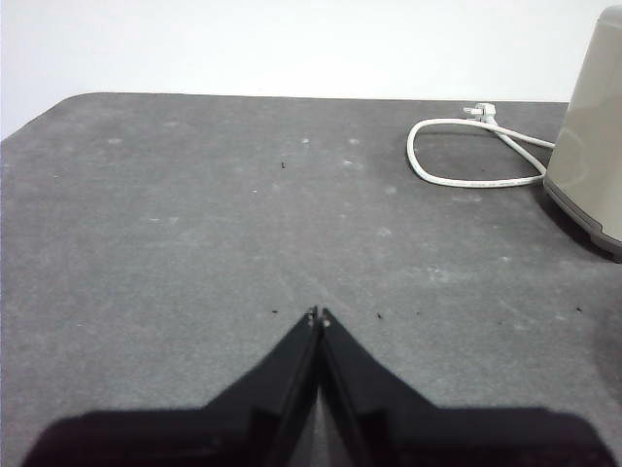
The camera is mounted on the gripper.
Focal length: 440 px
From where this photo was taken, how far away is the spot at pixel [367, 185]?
48.1 centimeters.

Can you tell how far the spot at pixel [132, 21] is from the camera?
67.7 centimeters.

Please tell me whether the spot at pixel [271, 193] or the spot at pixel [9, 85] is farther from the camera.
The spot at pixel [9, 85].

